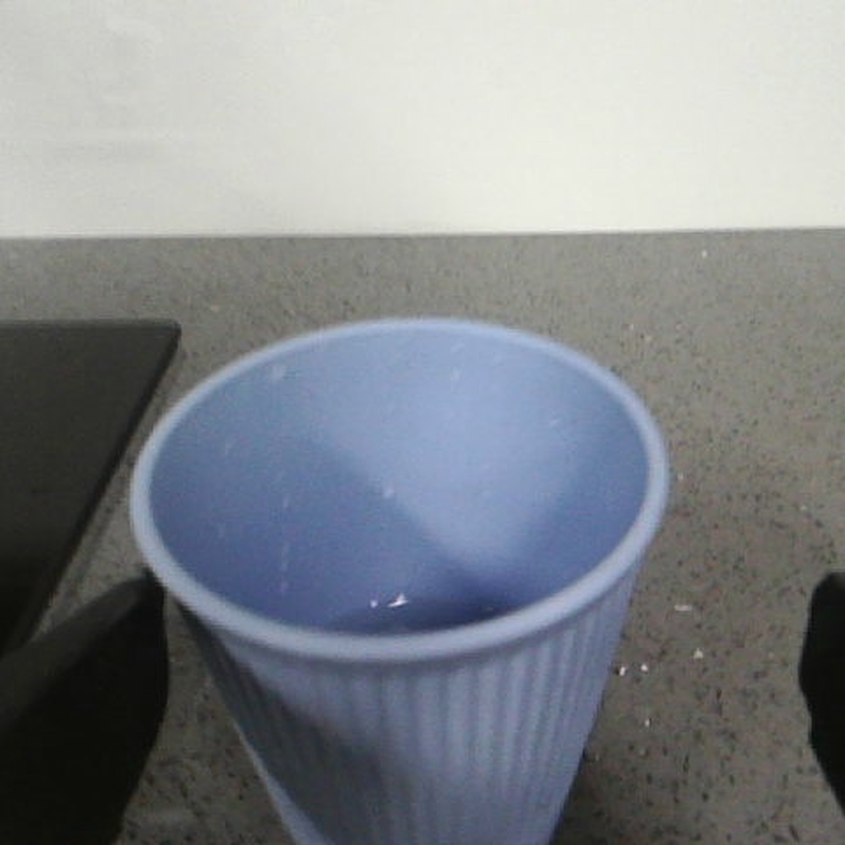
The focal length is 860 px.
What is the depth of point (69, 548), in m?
0.27
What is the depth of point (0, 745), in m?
0.08
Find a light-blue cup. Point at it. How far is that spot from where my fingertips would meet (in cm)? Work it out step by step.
Where the fingertips would meet: at (509, 640), depth ≈ 11.7 cm
Light-blue cup: at (396, 518), depth ≈ 19.1 cm
Forward = object depth − fingertip depth = 19.1 − 11.7 = 7.4 cm
Right of the fingertips ≈ -2.3 cm
Down from the fingertips ≈ -0.6 cm
Distance = √(forward² + right² + down²) = √(7.4² + (-2.3)² + (-0.6)²) = 7.8 cm
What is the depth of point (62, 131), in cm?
41.6
